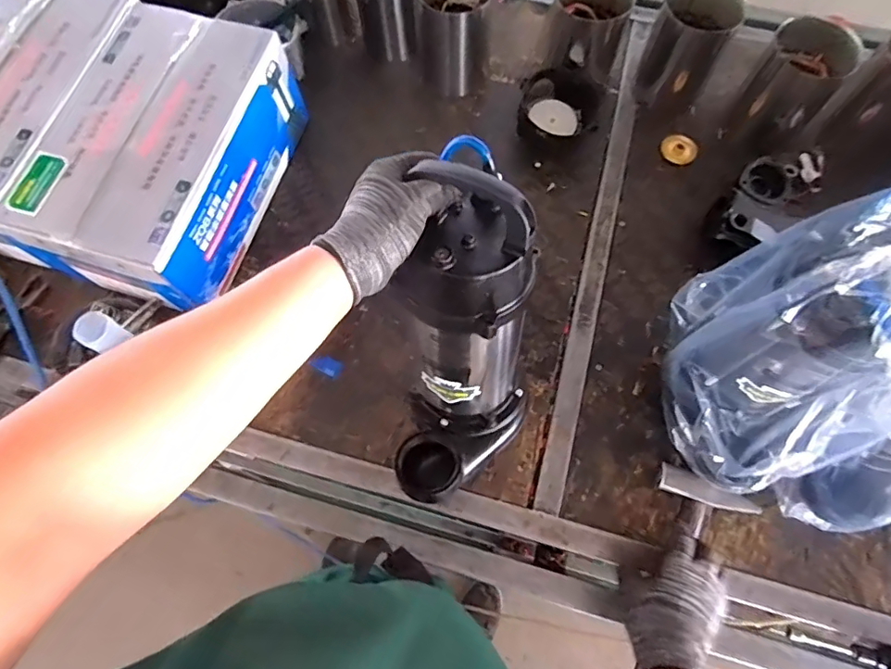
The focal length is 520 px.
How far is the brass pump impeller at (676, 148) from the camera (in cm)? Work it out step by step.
Opposite edges: (659, 150), (698, 150)
True size ≈ 6.7 cm
Size in pixels = 698 - 659 = 39 px
Depth = focal length × true size / size in pixels = 520 × 6.7 / 39 = 89.3 cm
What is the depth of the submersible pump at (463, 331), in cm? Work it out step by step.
Opposite edges: (461, 162), (432, 504)
True size ≈ 33.7 cm
Size in pixels = √((461 - 432)² + (504 - 162)²) = 343 px
Depth = focal length × true size / size in pixels = 520 × 33.7 / 343 = 51.1 cm
